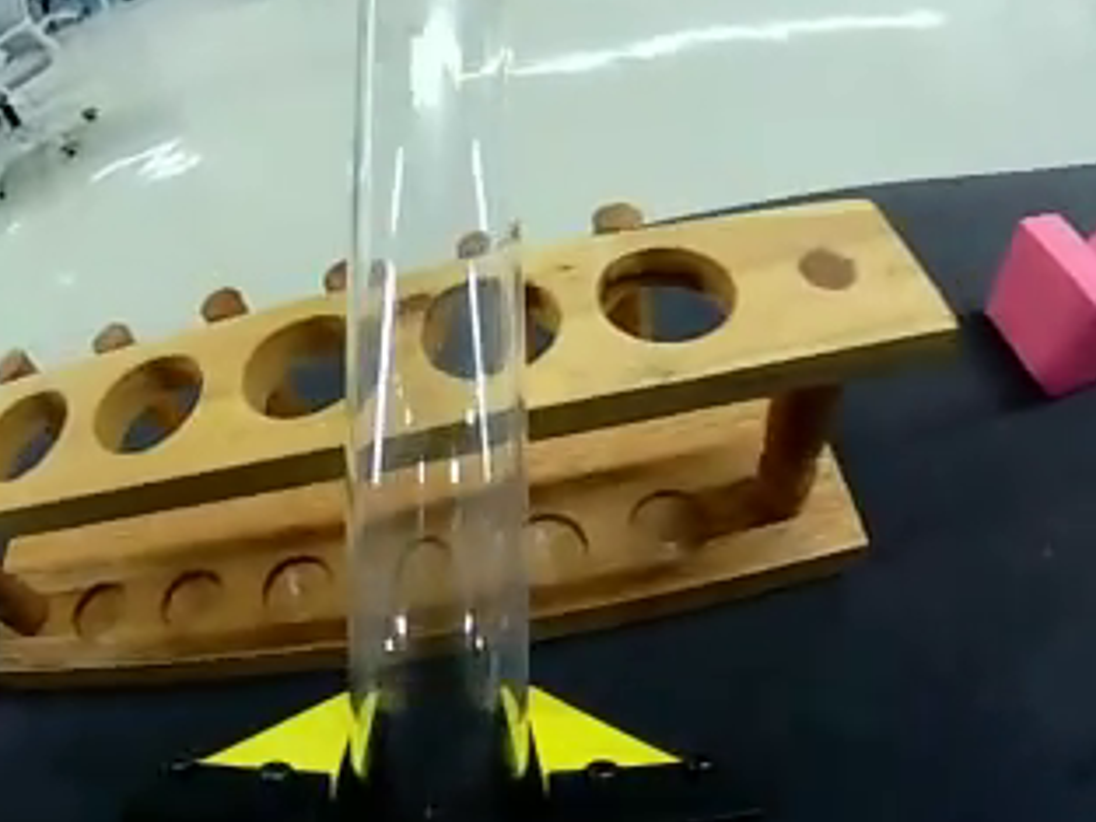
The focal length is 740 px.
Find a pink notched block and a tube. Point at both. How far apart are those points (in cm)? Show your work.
Pink notched block: pixel (1080, 306), depth ≈ 15.3 cm
Tube: pixel (432, 288), depth ≈ 9.5 cm
Difference across the image ≈ 17.9 cm
Depth difference = 15.3 − 9.5 = 5.8 cm
Straight-line distance = √(difference across the image² + depth difference²) = √(17.9² + 5.8²) = 18.8 cm
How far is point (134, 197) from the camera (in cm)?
204.5
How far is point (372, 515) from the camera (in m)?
0.093
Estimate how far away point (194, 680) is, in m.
0.175
